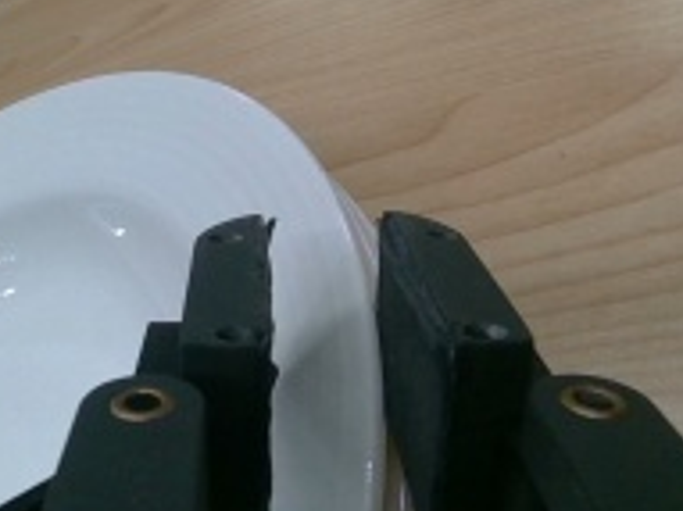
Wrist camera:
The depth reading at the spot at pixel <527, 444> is 2.9 inches.
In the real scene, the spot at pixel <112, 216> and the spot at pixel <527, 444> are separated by 5.0 inches, point to point.
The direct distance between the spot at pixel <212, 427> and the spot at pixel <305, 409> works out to 0.9 inches.
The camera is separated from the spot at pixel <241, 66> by 10.3 inches.
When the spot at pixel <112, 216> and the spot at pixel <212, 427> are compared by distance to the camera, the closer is the spot at pixel <212, 427>.
